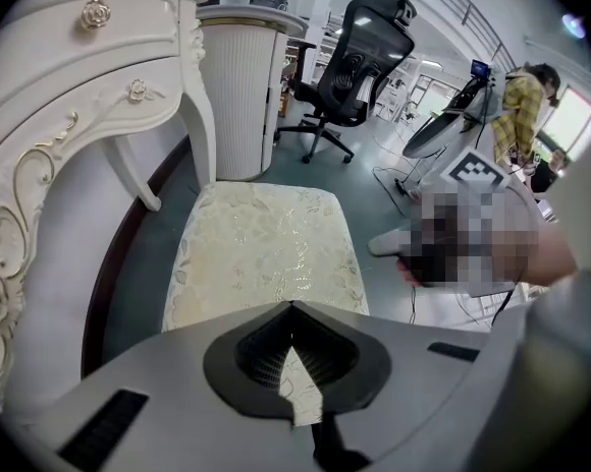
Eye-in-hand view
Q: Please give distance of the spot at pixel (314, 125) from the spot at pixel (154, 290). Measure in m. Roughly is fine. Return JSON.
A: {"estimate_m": 1.52}
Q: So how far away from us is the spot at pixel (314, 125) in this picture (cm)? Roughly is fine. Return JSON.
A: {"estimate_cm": 113}
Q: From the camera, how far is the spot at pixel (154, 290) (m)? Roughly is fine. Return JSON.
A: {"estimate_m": 0.46}
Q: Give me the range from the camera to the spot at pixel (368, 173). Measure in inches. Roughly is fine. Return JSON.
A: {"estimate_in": 47}
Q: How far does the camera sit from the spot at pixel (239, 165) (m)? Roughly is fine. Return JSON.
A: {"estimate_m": 0.70}
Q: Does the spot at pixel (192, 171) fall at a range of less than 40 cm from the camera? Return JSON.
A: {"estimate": false}
